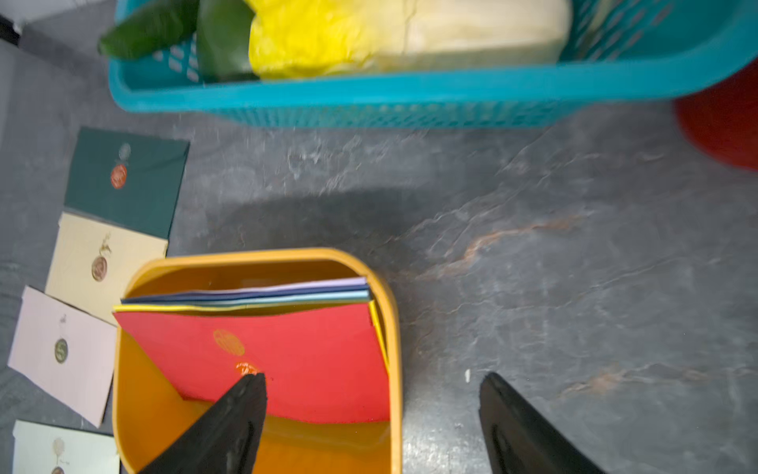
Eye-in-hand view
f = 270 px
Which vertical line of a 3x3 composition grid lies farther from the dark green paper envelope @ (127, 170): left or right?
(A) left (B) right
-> B
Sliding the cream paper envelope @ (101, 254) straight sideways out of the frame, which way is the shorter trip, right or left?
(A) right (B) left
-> B
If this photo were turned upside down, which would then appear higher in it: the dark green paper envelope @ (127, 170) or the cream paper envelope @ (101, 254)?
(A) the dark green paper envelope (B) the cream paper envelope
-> B
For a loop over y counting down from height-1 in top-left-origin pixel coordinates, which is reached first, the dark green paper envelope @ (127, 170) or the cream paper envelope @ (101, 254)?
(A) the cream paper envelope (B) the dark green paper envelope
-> A
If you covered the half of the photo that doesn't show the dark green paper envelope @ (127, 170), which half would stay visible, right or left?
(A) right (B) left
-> B
